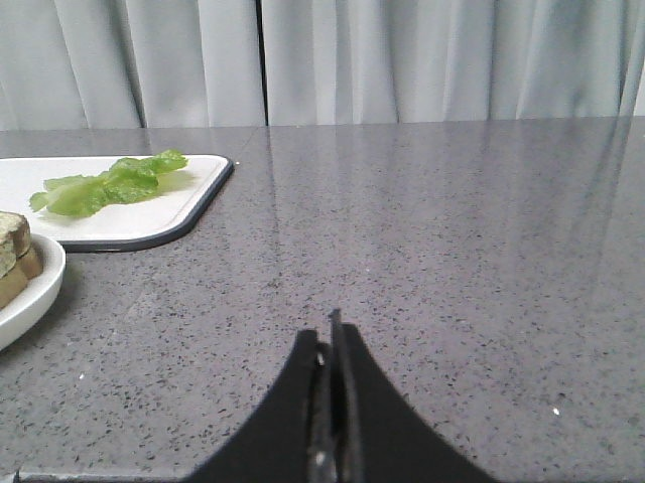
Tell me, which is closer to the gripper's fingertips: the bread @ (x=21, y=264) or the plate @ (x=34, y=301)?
plate
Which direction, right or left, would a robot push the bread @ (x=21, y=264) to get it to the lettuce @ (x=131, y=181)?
right
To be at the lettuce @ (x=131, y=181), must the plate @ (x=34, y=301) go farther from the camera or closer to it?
farther
